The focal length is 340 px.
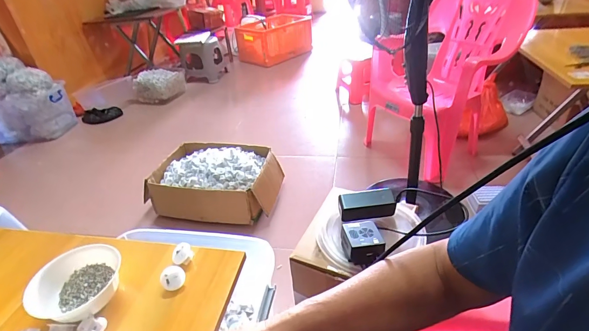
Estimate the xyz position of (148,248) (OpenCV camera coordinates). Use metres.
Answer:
(-0.239, 0.137, 0.558)

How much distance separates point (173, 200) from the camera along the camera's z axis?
1198 mm

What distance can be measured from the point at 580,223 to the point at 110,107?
1.97m

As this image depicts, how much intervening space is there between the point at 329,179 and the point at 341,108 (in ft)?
2.10

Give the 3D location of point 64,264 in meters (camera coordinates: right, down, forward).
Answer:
(-0.327, 0.142, 0.485)

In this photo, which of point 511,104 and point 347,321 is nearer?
point 347,321

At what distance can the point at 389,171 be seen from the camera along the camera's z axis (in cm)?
138.6

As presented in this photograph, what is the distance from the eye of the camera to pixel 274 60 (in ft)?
7.20

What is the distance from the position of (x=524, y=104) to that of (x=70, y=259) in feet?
6.10

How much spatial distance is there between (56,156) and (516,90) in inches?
87.49

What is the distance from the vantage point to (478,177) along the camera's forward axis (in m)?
1.51

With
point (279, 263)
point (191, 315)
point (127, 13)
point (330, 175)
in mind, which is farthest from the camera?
point (127, 13)

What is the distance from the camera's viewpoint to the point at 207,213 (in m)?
1.21

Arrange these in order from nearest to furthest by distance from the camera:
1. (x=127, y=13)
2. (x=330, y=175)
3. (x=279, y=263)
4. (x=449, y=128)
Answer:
1. (x=279, y=263)
2. (x=449, y=128)
3. (x=330, y=175)
4. (x=127, y=13)

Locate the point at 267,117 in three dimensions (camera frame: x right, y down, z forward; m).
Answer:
(-0.160, -0.290, 2.044)

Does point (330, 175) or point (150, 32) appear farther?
point (150, 32)

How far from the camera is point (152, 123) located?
5.582 ft

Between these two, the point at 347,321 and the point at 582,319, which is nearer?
the point at 582,319

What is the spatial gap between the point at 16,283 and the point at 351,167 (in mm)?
1079

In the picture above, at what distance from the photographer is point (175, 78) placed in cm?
189.8

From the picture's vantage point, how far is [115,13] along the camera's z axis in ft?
6.62

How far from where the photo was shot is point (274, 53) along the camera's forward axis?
6.872 ft

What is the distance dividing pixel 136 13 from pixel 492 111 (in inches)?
76.69
